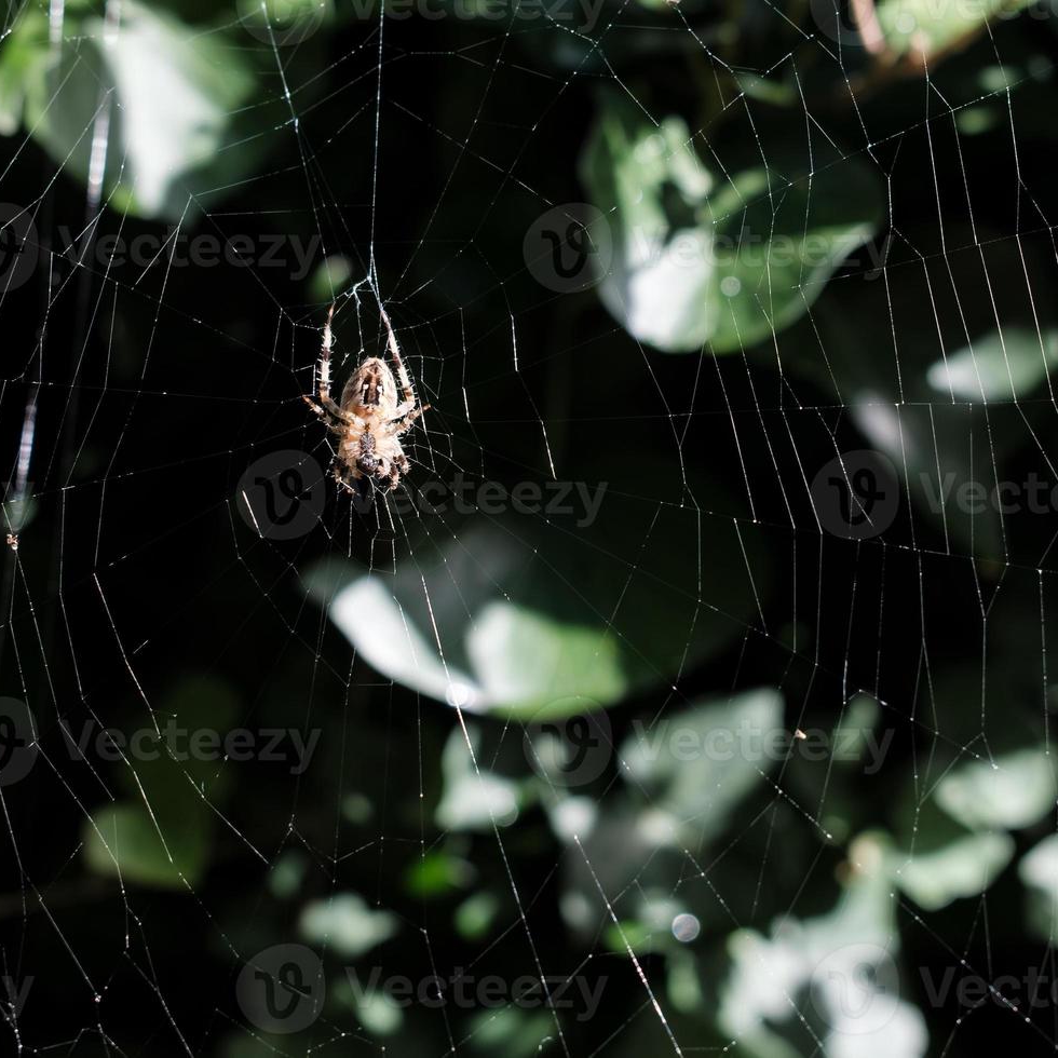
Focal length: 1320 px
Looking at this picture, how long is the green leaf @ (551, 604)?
Around 6.5 cm.

